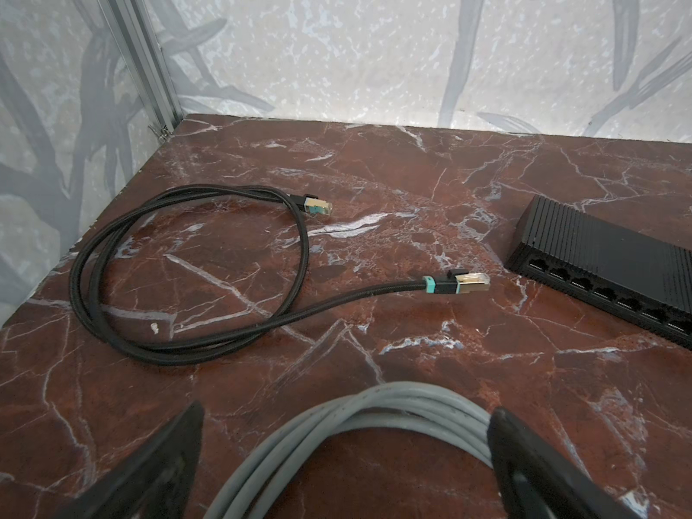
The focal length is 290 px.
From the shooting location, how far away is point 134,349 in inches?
6.72

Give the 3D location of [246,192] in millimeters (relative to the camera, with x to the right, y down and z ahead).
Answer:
(-92, -58, 266)

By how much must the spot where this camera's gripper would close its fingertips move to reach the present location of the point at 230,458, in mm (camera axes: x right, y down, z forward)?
(-58, 44, 55)

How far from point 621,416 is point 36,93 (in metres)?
0.500

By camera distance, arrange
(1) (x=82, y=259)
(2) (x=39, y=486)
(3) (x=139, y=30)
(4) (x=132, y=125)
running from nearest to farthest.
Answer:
(2) (x=39, y=486) < (1) (x=82, y=259) < (3) (x=139, y=30) < (4) (x=132, y=125)

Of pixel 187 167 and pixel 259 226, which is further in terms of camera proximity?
pixel 187 167

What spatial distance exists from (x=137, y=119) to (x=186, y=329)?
1.073ft

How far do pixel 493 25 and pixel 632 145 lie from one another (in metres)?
0.227

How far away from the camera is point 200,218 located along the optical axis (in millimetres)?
260

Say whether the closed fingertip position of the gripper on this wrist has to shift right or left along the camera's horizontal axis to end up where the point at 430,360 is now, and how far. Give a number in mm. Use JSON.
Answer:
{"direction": "right", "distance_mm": 55}

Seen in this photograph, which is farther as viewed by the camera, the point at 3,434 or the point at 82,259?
the point at 82,259

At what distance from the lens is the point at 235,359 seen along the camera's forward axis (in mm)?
182

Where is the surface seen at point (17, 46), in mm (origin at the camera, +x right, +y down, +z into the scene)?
(-277, -168, 242)

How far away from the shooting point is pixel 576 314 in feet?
0.695

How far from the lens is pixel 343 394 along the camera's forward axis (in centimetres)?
17.0

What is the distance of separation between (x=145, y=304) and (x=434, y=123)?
403mm

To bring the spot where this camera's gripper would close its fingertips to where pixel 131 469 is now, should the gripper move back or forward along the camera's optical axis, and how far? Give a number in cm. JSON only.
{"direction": "back", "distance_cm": 2.6}

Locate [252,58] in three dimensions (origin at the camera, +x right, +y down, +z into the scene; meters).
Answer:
(-0.120, -0.241, 0.372)

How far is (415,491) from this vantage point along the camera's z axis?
0.467 feet

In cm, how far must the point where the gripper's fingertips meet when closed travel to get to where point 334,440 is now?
7.3

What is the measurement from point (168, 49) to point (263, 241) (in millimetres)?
308

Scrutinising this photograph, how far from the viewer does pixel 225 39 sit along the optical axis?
0.358 metres

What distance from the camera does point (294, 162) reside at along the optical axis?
1.054ft

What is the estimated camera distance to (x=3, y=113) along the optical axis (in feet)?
0.774

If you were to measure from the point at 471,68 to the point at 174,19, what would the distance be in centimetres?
36.7

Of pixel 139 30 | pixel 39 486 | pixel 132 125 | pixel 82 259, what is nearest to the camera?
pixel 39 486

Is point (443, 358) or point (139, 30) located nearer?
point (443, 358)
